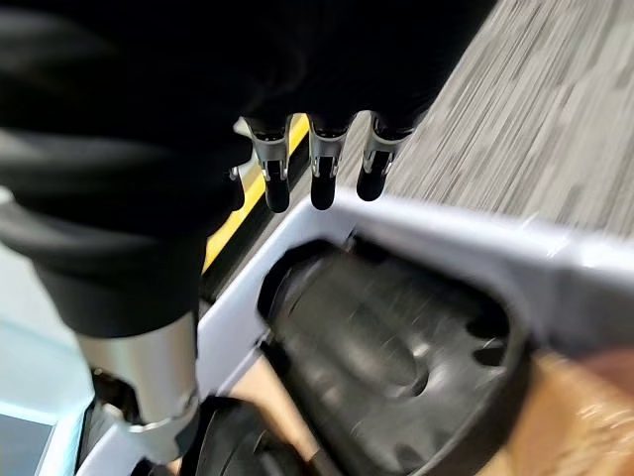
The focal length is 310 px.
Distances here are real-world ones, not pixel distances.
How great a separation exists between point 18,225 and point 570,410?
0.638 feet

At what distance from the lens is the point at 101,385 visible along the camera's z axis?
7.3 cm

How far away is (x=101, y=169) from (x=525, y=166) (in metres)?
0.87

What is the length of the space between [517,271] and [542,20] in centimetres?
113.6

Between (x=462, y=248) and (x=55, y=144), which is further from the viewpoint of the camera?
(x=462, y=248)

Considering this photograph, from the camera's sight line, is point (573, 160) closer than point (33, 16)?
No

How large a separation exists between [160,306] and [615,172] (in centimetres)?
82.1

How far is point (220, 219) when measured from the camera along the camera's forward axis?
6.6cm

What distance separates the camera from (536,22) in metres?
0.92

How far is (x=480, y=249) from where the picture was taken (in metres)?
0.23

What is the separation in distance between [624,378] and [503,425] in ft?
0.23

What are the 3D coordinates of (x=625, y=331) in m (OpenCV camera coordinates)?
(0.191, 0.046, 0.182)

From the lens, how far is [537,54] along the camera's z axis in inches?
33.76

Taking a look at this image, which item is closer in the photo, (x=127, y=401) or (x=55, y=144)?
(x=55, y=144)

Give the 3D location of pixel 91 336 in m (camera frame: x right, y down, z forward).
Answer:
(-0.044, 0.018, 0.066)

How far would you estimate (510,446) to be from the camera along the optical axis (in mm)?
171

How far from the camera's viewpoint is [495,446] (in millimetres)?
182

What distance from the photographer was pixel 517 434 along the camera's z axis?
0.16 meters

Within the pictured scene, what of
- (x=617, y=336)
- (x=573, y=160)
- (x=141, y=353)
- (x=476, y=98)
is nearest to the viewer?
(x=141, y=353)

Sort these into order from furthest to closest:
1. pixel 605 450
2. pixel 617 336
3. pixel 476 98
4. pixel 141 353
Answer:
1. pixel 476 98
2. pixel 617 336
3. pixel 605 450
4. pixel 141 353

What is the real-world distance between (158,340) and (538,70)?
112.0 cm

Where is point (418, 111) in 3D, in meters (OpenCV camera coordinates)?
(0.034, -0.041, 0.091)

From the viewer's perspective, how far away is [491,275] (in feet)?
0.76
